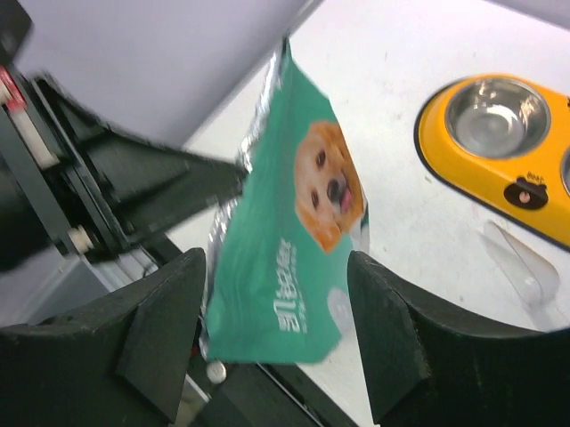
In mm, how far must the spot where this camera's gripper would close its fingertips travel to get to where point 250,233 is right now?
59

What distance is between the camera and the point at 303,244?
0.254 m

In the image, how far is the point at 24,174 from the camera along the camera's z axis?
0.160 m

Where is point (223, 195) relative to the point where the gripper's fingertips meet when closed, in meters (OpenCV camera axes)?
(-0.032, -0.029, 0.060)

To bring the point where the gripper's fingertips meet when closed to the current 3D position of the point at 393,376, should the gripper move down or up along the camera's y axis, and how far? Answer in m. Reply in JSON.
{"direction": "down", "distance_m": 0.024}

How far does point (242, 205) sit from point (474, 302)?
416 millimetres

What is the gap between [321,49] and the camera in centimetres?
68.3

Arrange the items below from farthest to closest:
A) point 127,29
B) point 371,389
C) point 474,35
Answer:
point 474,35 → point 127,29 → point 371,389

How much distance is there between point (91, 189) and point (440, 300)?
0.542 ft

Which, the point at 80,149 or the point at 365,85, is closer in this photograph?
the point at 80,149

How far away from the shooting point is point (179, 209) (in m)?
0.200

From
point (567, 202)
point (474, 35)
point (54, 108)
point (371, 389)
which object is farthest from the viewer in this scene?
point (474, 35)

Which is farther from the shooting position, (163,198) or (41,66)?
(41,66)

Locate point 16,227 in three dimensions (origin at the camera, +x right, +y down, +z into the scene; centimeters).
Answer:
(-13.0, 0.7, 16.8)

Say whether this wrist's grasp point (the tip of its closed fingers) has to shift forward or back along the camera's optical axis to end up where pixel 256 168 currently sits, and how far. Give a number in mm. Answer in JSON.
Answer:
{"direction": "forward", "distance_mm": 66}

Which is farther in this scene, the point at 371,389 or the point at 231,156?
the point at 231,156

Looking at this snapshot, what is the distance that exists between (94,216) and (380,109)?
0.540 m

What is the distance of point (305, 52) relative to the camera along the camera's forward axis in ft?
2.257

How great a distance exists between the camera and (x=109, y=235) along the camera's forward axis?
0.575 feet

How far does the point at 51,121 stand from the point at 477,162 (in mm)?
510

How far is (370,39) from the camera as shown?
0.663m

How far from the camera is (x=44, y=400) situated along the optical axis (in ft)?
0.175

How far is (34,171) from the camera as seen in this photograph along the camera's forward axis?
0.161 metres

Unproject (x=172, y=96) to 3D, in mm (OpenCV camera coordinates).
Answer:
(-205, -214, 646)

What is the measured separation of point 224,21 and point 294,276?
0.573 m

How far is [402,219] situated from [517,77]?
0.273m

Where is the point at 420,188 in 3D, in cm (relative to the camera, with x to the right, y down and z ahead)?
(21.6, -3.8, 54.8)
